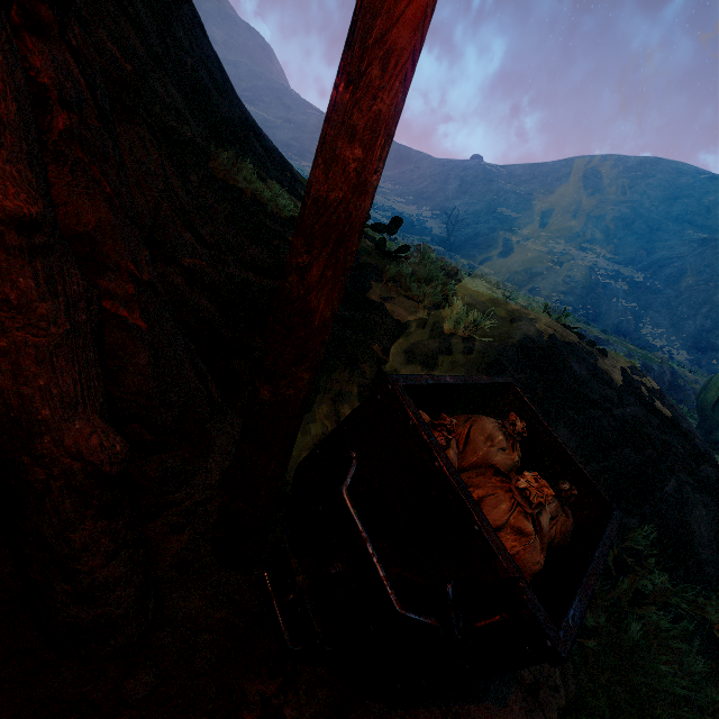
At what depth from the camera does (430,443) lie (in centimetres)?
131

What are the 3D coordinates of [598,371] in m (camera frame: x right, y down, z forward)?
(3.01, 0.15, 4.54)

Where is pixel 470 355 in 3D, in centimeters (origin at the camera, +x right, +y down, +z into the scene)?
(112, -4, 363)

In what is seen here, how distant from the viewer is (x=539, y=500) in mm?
1400

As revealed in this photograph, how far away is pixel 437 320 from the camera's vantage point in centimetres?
382

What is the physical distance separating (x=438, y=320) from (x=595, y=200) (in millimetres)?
81293

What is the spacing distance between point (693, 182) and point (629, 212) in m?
13.9

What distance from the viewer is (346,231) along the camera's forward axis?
4.53ft

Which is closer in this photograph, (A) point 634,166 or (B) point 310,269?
(B) point 310,269

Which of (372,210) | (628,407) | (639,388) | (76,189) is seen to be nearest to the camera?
(76,189)

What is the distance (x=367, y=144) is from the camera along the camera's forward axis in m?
1.28

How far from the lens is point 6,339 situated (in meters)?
1.15

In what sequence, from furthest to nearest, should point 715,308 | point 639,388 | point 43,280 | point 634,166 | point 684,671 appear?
point 634,166
point 715,308
point 639,388
point 684,671
point 43,280

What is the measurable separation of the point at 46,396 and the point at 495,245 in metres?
58.1

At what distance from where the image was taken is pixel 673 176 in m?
66.6

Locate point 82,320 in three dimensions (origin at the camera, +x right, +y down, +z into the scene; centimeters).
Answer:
(-105, -15, 136)

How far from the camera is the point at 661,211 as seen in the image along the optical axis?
61.0 m

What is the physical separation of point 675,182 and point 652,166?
822 centimetres

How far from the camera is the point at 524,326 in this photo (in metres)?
4.46

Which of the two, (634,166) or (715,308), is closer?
(715,308)

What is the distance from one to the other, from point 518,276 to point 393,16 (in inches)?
1963

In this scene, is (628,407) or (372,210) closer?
(628,407)

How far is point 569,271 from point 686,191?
39.5m
